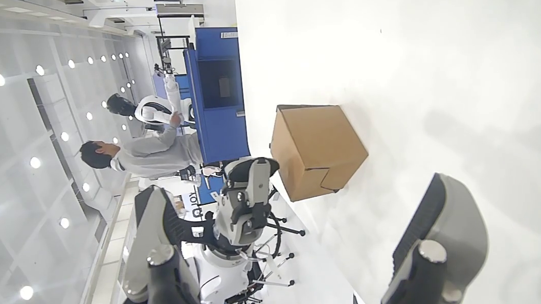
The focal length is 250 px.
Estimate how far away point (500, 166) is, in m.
0.161
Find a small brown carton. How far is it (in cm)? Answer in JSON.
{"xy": [317, 151], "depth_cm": 26.7}
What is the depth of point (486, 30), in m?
0.152
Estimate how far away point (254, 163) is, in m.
0.266
